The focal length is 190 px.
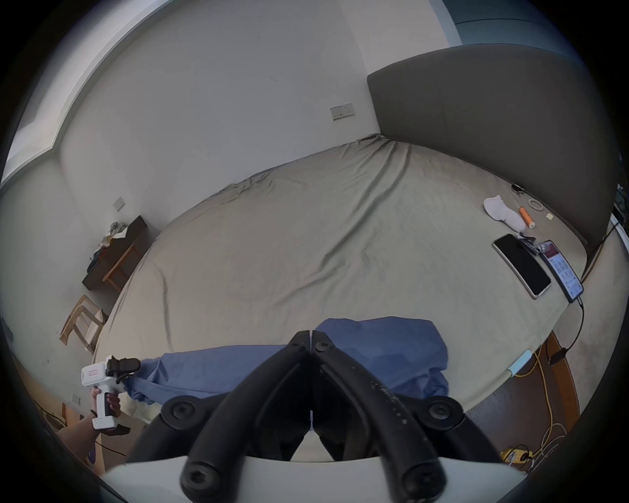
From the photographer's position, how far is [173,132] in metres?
0.95

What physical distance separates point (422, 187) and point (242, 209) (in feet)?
2.47

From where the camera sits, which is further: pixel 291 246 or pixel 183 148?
pixel 183 148

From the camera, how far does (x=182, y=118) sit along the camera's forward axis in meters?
0.91

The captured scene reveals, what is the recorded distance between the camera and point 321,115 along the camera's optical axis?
111.3 cm

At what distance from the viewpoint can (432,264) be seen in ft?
1.00

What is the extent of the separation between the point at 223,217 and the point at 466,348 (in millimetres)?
980

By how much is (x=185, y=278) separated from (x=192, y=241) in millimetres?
298

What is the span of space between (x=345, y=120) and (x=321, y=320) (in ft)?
4.60

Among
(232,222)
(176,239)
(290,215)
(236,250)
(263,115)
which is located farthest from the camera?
(263,115)

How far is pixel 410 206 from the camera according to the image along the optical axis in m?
0.45

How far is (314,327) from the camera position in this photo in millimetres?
294

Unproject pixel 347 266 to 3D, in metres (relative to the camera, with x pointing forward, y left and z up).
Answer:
(0.372, -0.066, -0.029)

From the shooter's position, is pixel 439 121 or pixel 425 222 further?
pixel 439 121

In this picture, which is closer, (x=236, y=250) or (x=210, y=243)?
(x=236, y=250)

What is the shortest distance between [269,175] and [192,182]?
0.71 meters

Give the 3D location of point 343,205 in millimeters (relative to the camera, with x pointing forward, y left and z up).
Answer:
(556, -87, 142)

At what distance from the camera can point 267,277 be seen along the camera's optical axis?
16.48 inches

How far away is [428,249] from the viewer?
334mm

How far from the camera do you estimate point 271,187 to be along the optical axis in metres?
0.93

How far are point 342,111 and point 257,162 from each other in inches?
29.29

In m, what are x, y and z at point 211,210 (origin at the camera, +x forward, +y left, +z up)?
(1.019, 0.634, 0.255)

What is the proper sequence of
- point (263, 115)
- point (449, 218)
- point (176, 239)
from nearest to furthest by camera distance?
point (449, 218), point (176, 239), point (263, 115)
